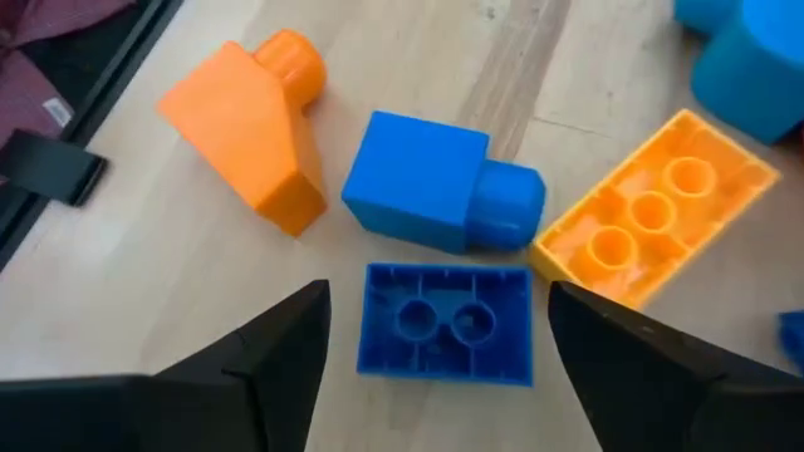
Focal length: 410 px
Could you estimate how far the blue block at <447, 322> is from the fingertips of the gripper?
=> Around 1.0 centimeters to the blue block at <447, 322>.
